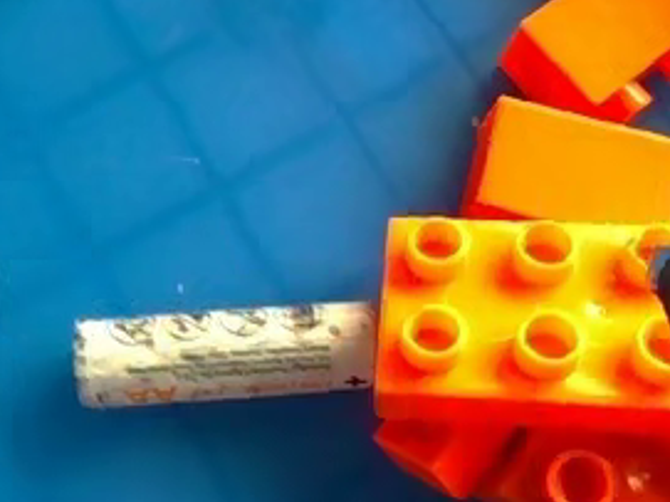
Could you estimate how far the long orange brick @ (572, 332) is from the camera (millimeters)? 134 mm.
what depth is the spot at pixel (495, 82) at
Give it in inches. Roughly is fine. 7 in.
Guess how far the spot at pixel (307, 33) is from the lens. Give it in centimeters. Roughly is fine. 17 cm.
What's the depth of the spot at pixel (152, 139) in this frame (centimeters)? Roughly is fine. 17 cm.
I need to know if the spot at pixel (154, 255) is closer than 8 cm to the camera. Nope.
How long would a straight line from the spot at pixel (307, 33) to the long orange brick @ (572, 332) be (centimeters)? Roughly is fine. 7 cm.
